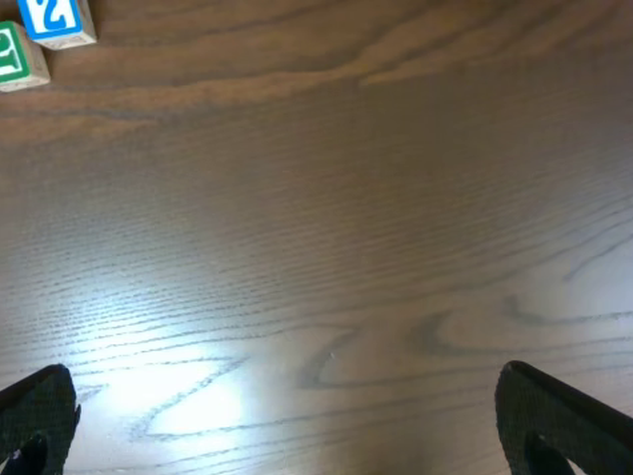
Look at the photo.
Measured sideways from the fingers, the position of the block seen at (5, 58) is 0.152 m left.
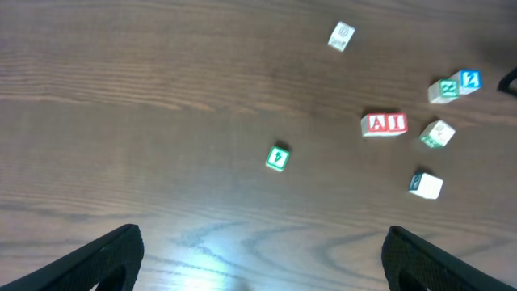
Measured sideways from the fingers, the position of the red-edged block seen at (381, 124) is 0.190 m right.
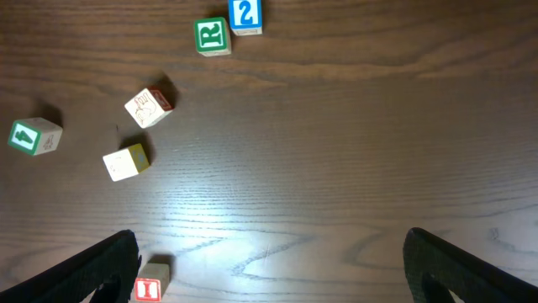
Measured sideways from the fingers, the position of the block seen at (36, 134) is 0.241 m left.
